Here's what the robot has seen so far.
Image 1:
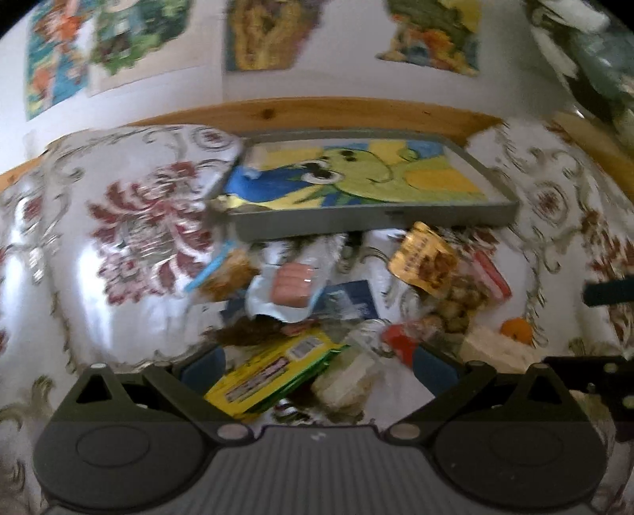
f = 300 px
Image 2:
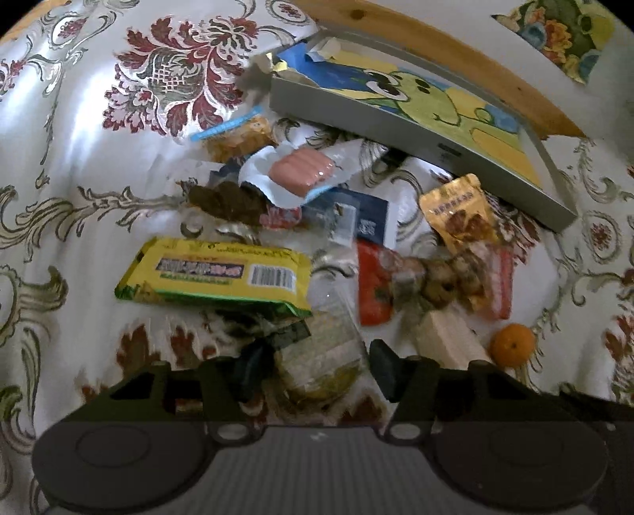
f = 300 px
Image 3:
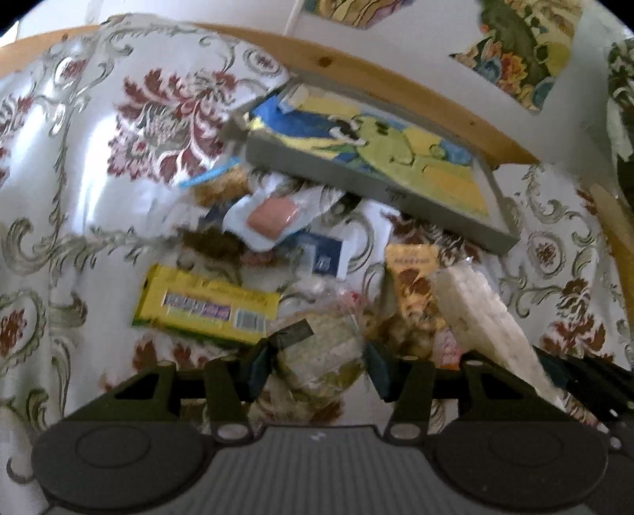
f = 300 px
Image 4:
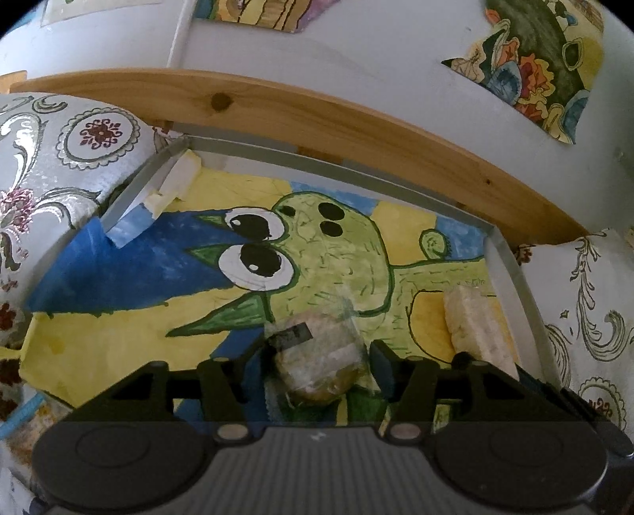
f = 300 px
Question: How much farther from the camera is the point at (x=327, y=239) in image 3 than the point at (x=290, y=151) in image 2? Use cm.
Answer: 5.3 centimeters

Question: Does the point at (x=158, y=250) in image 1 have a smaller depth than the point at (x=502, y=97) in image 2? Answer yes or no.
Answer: yes

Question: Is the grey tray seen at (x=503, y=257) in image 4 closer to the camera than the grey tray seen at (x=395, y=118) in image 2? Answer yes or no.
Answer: no

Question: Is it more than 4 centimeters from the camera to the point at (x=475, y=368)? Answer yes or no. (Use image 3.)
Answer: yes

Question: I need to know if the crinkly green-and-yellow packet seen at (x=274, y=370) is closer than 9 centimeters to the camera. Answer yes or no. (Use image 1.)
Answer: no

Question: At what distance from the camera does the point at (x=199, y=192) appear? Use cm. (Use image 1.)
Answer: 31.5 centimeters

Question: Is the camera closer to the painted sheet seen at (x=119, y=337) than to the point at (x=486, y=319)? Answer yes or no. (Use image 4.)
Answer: yes

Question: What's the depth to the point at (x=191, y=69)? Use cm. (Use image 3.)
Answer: 27.5 centimeters

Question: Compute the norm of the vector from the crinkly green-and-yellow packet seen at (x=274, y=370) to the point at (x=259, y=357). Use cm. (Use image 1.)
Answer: 1.9 centimeters

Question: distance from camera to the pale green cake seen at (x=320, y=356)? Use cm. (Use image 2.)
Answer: 13.6 centimeters

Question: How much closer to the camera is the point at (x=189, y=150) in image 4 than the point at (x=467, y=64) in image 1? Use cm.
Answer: 20.7 centimeters

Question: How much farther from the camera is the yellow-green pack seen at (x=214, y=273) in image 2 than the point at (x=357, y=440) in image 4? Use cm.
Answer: 9.8 centimeters

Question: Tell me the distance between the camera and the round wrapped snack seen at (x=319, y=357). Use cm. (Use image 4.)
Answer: 13.8 centimeters

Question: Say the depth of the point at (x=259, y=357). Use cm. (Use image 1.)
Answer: 21.0 centimeters

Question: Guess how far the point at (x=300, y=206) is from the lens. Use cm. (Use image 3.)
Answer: 30.0 centimeters

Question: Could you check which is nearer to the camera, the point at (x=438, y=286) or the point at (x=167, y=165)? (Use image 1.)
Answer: the point at (x=438, y=286)

